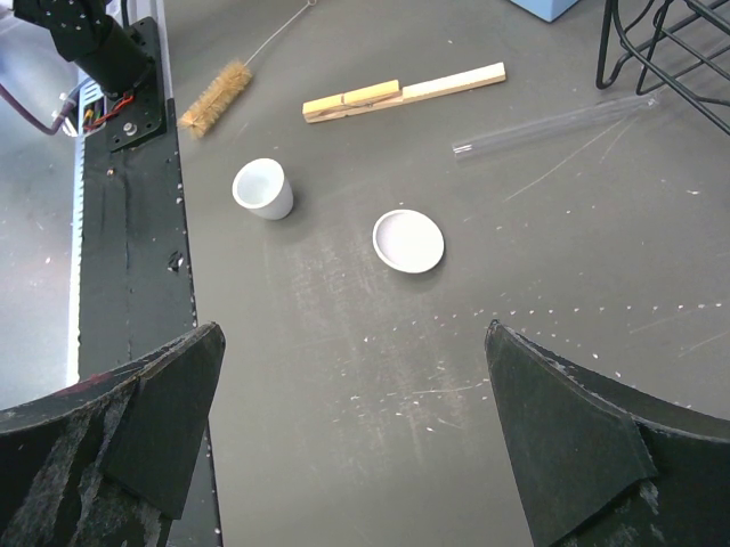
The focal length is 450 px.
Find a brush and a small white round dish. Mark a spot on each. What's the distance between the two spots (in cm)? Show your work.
Brush: at (201, 116), depth ≈ 43.9 cm
Small white round dish: at (406, 238), depth ≈ 33.1 cm
Gap across the image ≈ 23.2 cm
Depth gap = 43.9 − 33.1 = 10.8 cm
Distance = √(gap across the image² + depth gap²) = √(23.2² + 10.8²) = 25.6 cm
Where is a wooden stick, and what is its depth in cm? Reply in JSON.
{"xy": [491, 74], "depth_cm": 36.4}
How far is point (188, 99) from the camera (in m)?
0.481
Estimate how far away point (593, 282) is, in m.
0.290
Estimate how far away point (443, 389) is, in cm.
29.3
